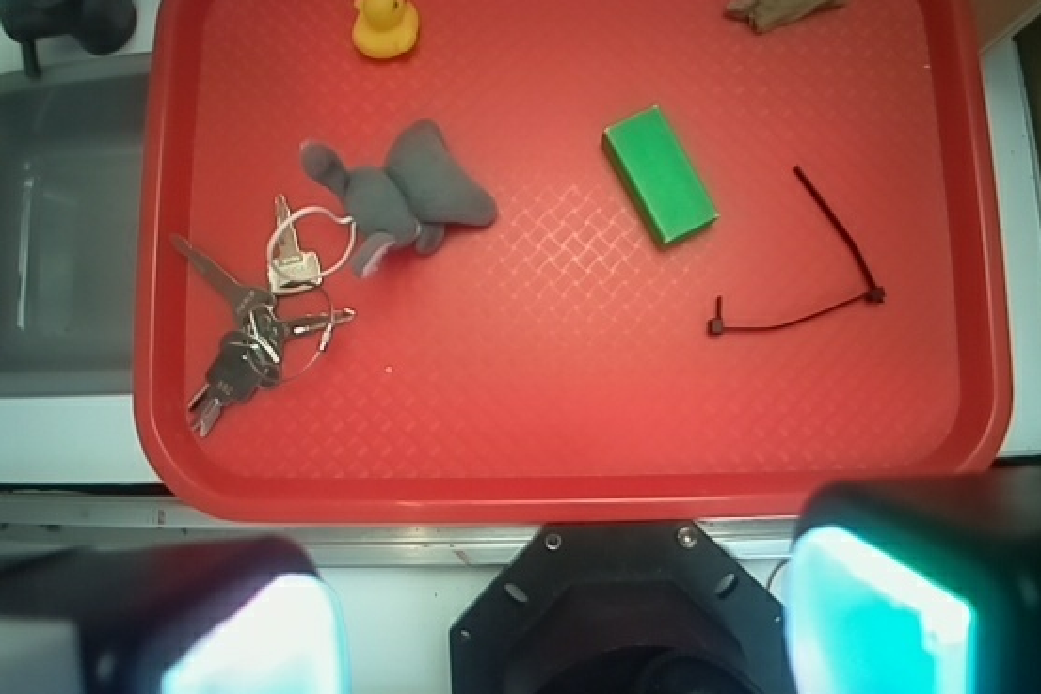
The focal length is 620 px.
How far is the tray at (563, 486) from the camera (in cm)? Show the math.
Real span ≈ 40.3 cm
Edges: (143, 216), (996, 207)
Apparent span = √((996 - 143)² + (216 - 207)²) = 853 px
Distance from the camera = focal length × real span / apparent span = 620 × 40.3 / 853 = 29.3 cm
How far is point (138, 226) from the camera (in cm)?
29.2
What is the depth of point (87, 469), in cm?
28.2
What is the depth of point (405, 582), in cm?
27.9
